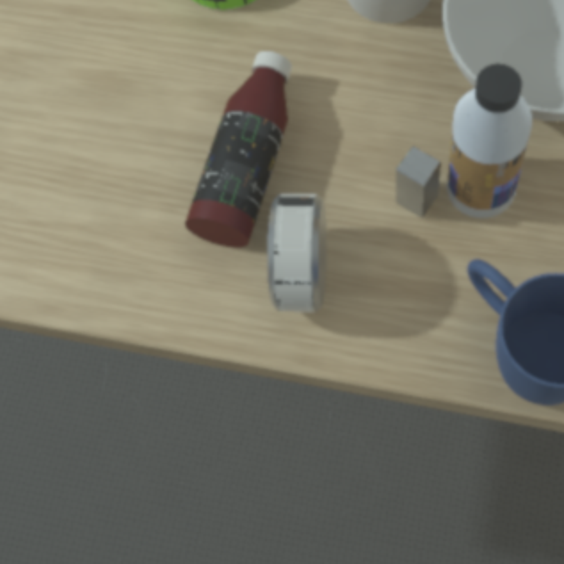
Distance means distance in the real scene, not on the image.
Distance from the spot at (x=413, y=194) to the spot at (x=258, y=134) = 12.6 cm
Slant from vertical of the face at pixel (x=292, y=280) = 41°
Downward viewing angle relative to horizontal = 69°
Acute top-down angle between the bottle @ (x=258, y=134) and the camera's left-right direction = 74°
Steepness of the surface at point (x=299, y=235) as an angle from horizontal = 5°
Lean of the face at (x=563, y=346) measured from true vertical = 90°
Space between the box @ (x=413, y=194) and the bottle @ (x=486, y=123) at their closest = 0.8 cm
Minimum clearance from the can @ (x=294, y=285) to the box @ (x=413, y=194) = 5.6 cm
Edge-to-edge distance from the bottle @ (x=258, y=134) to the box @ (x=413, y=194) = 9.6 cm
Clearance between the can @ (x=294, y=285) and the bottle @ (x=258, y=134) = 1.7 cm
